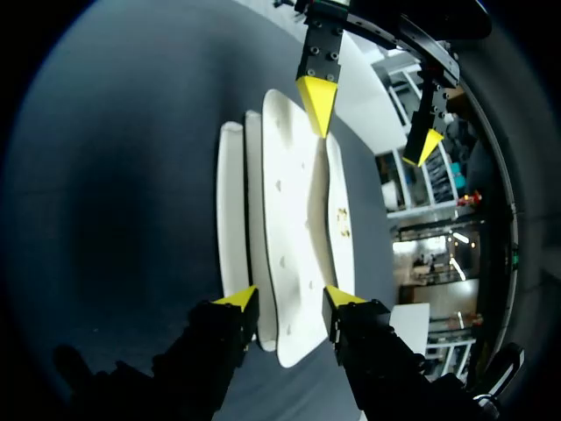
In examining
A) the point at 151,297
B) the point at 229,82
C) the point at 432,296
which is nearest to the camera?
the point at 151,297

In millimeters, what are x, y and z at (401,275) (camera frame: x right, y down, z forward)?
(2446, 1250, 3405)

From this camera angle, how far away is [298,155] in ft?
0.45

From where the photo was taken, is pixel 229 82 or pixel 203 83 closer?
pixel 203 83

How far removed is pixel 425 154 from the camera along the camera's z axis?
12.1 centimetres

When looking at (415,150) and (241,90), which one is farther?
(241,90)

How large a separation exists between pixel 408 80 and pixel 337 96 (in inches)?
127.44

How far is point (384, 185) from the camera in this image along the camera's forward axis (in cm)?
230.3

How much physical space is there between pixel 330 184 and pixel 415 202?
2.55 meters

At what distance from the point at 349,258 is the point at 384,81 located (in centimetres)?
325.3

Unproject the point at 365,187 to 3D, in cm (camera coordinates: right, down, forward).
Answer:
(19.9, -8.2, 45.3)

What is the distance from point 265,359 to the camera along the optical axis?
14.6 cm

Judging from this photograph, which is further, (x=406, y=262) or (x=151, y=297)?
(x=406, y=262)

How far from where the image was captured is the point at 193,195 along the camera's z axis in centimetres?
12.9

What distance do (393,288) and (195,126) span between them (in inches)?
28.47

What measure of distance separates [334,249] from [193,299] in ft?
0.39

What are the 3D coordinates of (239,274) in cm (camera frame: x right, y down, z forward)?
(-4.1, 4.6, 14.5)

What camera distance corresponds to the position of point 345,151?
39.0 centimetres

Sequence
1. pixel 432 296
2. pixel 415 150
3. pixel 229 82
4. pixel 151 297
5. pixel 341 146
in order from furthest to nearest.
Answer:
pixel 432 296 → pixel 341 146 → pixel 229 82 → pixel 415 150 → pixel 151 297

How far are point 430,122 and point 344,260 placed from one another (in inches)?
5.89

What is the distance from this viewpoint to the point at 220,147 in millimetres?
150

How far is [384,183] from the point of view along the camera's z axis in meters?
2.39

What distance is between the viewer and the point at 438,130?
0.366 feet
